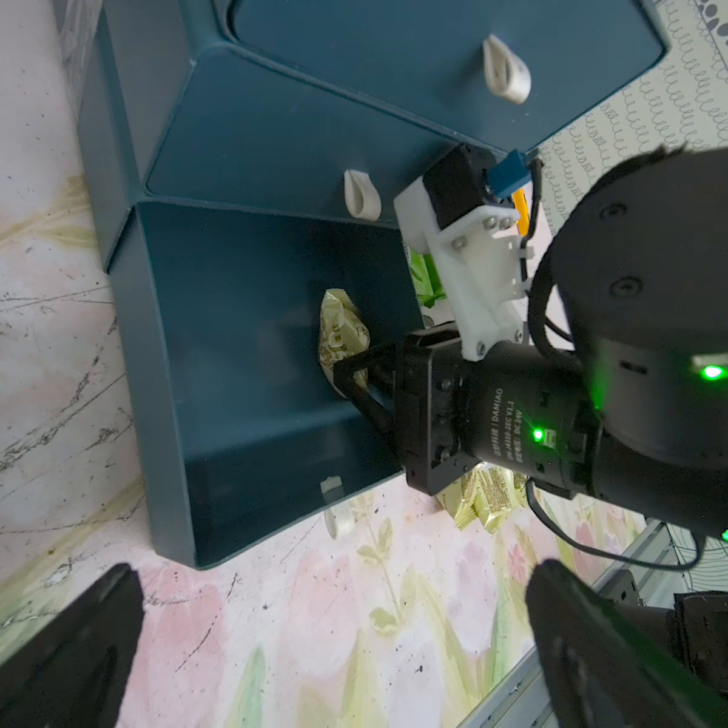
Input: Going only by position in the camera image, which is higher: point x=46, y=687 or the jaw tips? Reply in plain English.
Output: The jaw tips are higher in the camera image.
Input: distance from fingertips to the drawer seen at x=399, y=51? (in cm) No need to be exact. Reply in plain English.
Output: Around 15 centimeters, I'd say.
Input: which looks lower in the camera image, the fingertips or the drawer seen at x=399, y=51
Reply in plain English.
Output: In the camera image, the fingertips appear lower than the drawer seen at x=399, y=51.
